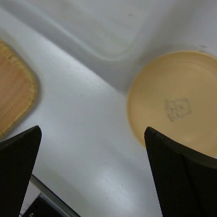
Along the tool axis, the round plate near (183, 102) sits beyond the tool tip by 14 centimeters.
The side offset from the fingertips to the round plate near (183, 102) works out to 16 centimeters right.
